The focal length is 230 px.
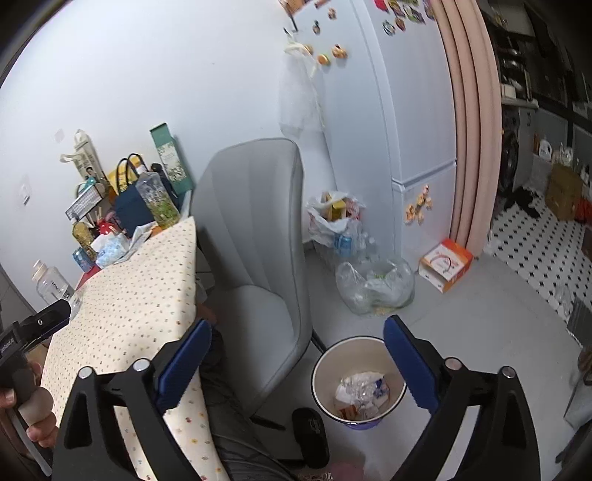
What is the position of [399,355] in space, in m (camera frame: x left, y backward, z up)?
(-0.048, -0.091, -0.047)

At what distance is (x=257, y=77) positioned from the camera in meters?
0.841

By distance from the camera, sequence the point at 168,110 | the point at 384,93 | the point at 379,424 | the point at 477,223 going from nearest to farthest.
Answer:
the point at 384,93 < the point at 379,424 < the point at 168,110 < the point at 477,223

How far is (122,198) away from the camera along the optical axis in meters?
0.644

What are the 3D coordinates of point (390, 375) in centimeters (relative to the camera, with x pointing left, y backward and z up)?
(-29.6, -60.0, -38.3)

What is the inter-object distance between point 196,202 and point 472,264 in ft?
4.663

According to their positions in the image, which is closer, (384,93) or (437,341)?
(384,93)

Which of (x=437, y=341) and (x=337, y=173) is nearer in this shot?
(x=437, y=341)

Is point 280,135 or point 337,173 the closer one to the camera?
point 280,135

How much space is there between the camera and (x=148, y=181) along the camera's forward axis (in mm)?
583

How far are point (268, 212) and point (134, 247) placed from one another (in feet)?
1.688

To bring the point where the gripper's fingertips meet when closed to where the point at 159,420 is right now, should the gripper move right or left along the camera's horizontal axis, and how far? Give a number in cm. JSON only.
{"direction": "left", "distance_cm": 4.1}

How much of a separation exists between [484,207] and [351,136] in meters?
0.739

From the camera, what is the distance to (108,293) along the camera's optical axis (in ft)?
1.597

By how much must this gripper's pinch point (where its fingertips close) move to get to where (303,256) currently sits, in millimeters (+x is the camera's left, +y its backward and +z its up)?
(-14, -341, 31)

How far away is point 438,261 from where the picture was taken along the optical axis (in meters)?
1.020

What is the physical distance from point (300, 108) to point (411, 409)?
56.64 inches

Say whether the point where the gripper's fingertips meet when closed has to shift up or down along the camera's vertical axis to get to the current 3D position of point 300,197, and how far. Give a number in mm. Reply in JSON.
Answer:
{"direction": "up", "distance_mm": 147}

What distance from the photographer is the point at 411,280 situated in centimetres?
85.4

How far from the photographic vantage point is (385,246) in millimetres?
1084

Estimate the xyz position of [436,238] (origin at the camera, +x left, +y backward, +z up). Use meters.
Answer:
(-0.755, -1.060, 0.082)

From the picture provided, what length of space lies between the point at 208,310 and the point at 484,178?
1.283m

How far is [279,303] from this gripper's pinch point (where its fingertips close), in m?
0.589

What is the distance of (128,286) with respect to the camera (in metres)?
0.475

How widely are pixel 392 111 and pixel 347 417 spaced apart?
1.004m

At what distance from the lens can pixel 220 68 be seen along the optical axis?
0.754 m

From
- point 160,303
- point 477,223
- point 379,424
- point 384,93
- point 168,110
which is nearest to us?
point 160,303
